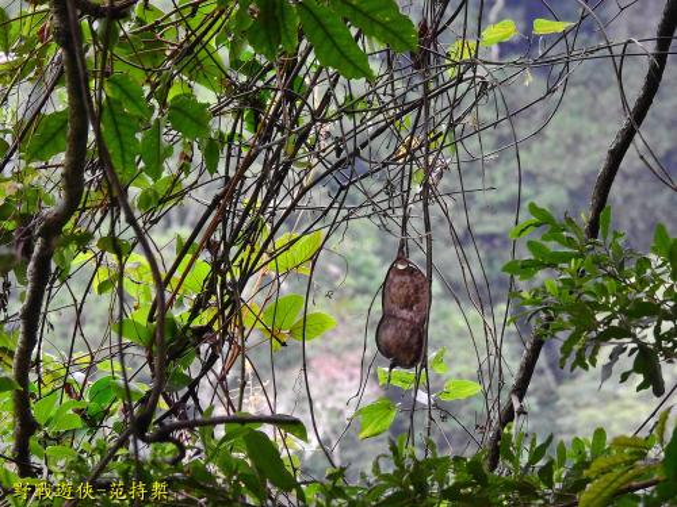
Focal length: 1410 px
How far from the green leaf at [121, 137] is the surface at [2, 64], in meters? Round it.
0.4
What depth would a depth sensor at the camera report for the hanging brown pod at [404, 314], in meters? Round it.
1.6
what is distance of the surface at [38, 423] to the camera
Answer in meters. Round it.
1.6
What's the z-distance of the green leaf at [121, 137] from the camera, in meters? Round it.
1.4
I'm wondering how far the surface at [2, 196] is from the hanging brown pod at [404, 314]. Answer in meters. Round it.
0.5
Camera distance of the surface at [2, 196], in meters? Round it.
1.7
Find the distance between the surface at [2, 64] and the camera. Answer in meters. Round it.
1.8
